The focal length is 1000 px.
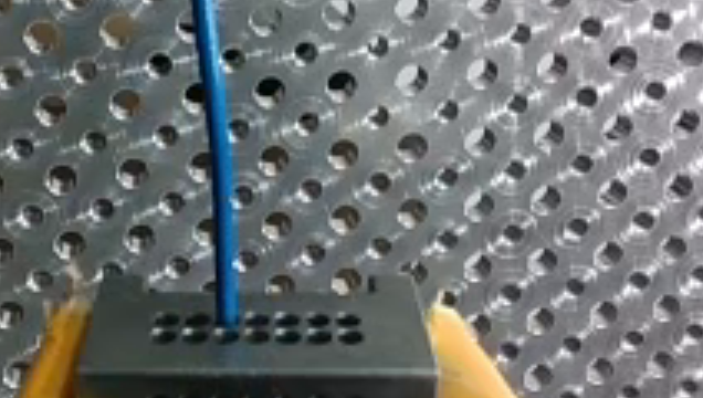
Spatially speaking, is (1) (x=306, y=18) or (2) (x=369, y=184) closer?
(1) (x=306, y=18)

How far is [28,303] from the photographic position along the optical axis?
11.10 inches

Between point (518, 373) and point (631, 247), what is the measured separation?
0.052m

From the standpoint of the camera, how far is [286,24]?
0.269 metres

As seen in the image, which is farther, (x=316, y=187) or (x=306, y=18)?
(x=316, y=187)

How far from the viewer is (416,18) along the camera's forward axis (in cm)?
27.8

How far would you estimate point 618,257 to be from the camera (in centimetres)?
31.7

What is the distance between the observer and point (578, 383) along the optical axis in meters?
0.329

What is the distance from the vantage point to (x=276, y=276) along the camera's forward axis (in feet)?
0.979

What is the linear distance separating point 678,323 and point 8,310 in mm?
207

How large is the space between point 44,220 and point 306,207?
75 mm

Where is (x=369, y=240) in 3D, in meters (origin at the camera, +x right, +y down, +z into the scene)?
(0.005, 0.012, 0.297)

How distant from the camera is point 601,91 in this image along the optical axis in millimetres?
295

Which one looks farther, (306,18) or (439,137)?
(439,137)

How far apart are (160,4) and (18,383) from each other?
4.82 inches

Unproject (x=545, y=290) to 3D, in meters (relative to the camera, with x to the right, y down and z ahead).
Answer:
(0.059, 0.028, 0.314)

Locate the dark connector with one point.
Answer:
[256, 353]

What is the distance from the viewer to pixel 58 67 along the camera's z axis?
0.854 feet
